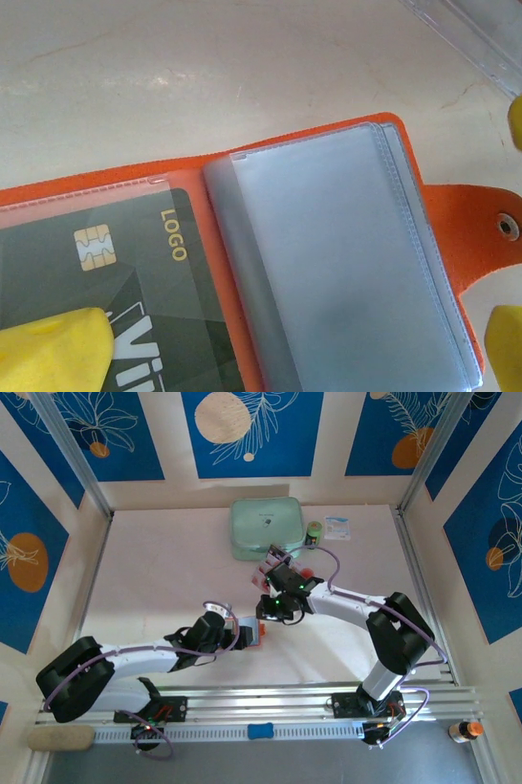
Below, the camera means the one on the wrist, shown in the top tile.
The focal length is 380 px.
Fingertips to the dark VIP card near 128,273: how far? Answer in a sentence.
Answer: The gap between the jaw tips and the dark VIP card near 128,273 is about 48 mm.
